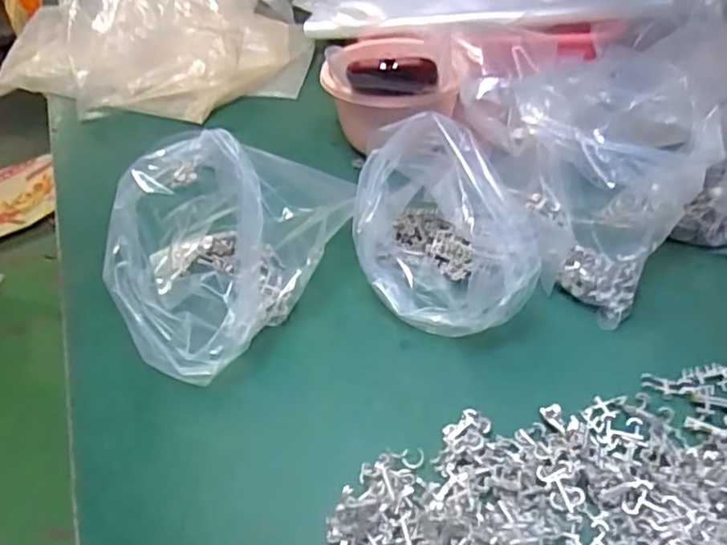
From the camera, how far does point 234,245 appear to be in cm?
56.2

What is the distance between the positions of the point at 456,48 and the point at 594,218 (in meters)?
0.262

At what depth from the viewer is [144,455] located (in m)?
0.422

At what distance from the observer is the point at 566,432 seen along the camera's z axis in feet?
1.323

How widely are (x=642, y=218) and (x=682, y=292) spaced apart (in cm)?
7.5

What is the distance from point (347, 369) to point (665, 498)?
21.9cm

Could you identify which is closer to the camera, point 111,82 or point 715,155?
point 715,155

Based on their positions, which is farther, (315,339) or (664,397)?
(315,339)

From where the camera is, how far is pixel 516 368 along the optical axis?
45.6 cm

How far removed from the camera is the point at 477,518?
0.350 m

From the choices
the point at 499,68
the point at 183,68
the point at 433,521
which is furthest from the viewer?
the point at 183,68

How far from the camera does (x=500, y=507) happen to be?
35.3cm

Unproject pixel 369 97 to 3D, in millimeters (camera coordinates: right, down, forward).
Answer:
(6, -167, 607)

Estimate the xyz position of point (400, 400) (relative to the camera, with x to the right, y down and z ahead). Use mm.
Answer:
(26, 89, 443)

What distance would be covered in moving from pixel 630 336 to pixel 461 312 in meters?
0.128

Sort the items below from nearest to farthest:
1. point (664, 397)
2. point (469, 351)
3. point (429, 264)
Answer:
point (664, 397), point (469, 351), point (429, 264)

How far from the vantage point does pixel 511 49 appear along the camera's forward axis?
2.321 ft

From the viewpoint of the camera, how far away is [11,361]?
4.893ft

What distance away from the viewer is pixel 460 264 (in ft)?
1.748

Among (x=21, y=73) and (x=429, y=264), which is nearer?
(x=429, y=264)

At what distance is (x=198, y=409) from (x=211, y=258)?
0.153 metres

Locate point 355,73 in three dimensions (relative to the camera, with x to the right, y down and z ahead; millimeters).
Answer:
(-8, -186, 596)

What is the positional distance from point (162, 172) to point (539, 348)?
29.8cm
